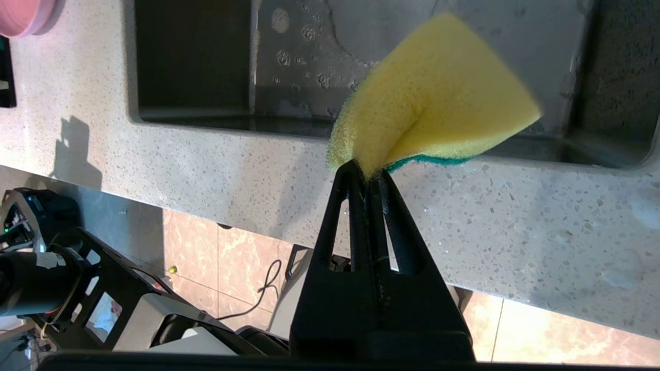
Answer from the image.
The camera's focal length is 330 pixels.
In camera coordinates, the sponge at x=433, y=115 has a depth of 12.6 centimetres.
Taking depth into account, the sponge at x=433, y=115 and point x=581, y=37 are 35.9 centimetres apart.
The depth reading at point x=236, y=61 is 53.8 centimetres.
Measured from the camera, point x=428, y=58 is 12.9 centimetres away.
